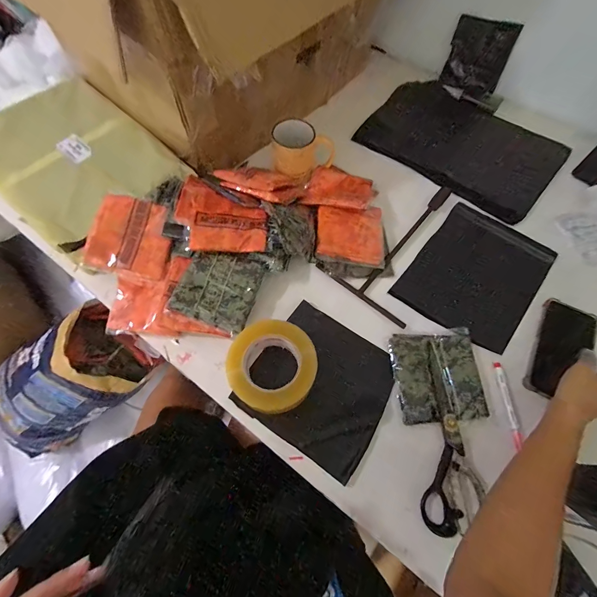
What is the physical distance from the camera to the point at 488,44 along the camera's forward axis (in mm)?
677

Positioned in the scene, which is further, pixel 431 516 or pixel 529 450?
pixel 431 516

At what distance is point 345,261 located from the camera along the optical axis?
532mm

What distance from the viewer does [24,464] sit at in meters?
1.059

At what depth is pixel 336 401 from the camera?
45.8 centimetres

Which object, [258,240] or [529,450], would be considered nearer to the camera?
[529,450]

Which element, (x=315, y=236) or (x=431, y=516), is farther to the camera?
(x=315, y=236)

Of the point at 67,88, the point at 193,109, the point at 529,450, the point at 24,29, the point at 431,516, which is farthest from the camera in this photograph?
the point at 24,29

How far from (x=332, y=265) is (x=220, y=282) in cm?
18.8

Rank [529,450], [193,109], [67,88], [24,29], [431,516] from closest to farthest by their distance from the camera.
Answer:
[529,450]
[431,516]
[193,109]
[67,88]
[24,29]

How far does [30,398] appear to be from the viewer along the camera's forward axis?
82.4cm

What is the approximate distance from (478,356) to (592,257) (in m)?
0.286

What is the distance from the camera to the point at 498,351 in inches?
19.48

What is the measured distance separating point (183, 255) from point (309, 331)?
241 millimetres

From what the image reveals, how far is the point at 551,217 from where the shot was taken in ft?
1.955

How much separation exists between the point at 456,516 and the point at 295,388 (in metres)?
0.252

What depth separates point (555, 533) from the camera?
286mm

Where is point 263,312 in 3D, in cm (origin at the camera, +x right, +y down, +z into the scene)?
(-5.9, 2.4, 52.4)

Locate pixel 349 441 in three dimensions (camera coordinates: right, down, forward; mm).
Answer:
(71, 197, 427)

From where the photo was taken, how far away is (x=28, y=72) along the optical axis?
2.288 feet

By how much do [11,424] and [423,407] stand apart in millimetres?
1141

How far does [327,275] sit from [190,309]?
232 mm

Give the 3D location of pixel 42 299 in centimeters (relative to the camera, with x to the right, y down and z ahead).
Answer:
(-90.2, 0.4, 109.3)
